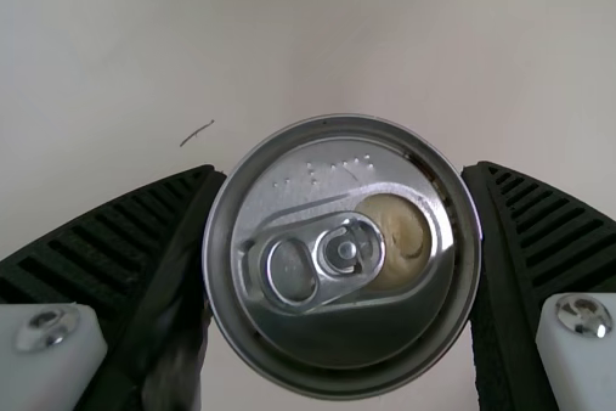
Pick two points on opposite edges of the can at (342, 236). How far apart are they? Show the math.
Real size ≈ 5.9 cm
Edge pixels: (342, 116), (342, 399)
Size in pixels = 399 - 116 = 283 px
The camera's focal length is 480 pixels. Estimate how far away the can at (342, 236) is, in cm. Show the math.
Distance from the camera = focal length × real size / size in pixels = 480 × 5.9 / 283 = 10.0 cm
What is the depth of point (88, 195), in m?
0.25
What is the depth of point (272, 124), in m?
0.27
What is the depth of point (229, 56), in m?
0.28
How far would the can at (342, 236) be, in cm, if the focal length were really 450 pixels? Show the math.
Distance from the camera = focal length × real size / size in pixels = 450 × 5.9 / 283 = 9.4 cm
